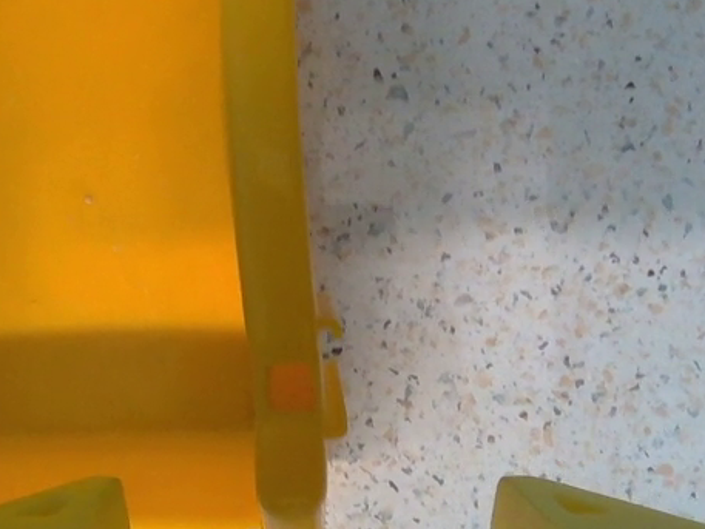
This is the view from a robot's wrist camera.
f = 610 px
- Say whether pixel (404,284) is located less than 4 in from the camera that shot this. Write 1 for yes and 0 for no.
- 0
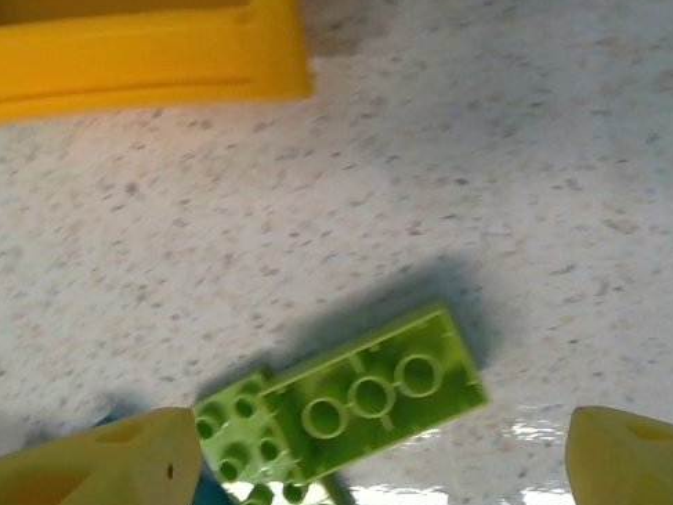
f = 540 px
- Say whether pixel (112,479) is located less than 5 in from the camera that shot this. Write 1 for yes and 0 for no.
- 1
